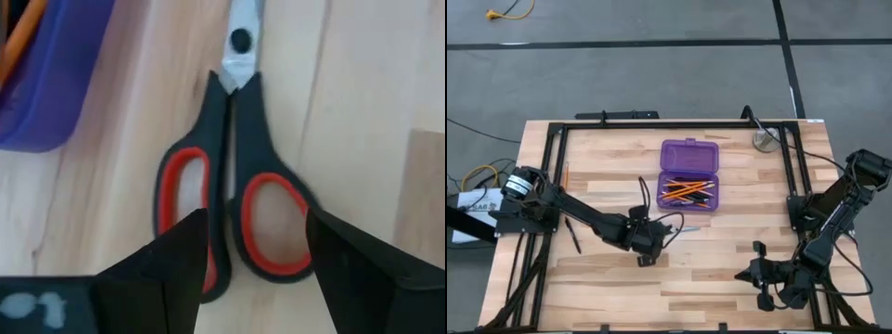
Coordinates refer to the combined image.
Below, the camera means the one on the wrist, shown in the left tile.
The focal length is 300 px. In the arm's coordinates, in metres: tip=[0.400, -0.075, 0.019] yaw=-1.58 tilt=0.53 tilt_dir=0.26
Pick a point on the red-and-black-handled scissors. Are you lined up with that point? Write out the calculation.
Red-and-black-handled scissors: at (254, 148)
Spot straight below the gripper: (263, 221)
Gap right in the picture: about -0.002 m
Gap up in the picture: about 0.031 m
Picture right, in the arm's axes = (cos(yaw), sin(yaw)) = (cos(-1.58), sin(-1.58)) = (-0.009, -1.000)
Picture up, in the arm's axes = (-sin(yaw), cos(yaw)) = (1.000, -0.009)
Move = gap right * picture right + gap up * picture up = -0.002 * (-0.009, -1.000) + 0.031 * (1.000, -0.009) = (0.031, 0.002) m
Goal = tip + move = (0.400, -0.075) + (0.031, 0.002) = (0.431, -0.073) m
Length of the move = sqrt(0.031^2 + 0.002^2) = 0.031 m
Lined up (within 0.02 m)? 0.031 >= 0.02, so no
